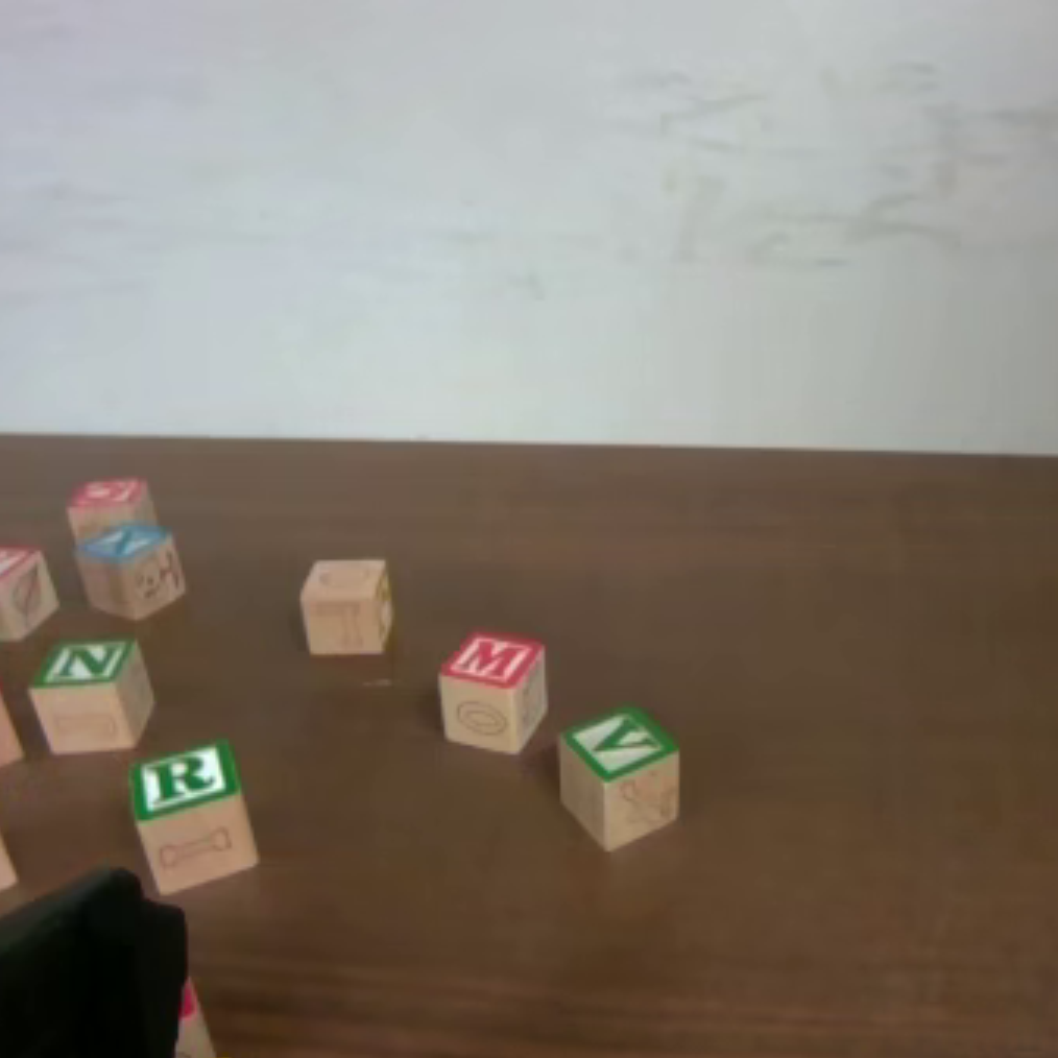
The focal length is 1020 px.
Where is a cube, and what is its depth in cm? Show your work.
Pixel: (192, 815)
Edge pixels: (174, 754), (209, 878)
Size in pixels = √((209 − 174)² + (878 − 754)²) = 129 px
Real size ≈ 4.1 cm
Distance from the camera = focal length × real size / size in pixels = 1020 × 4.1 / 129 = 32.4 cm
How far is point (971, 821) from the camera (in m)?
0.348
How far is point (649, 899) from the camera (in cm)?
31.6
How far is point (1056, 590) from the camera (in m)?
0.485
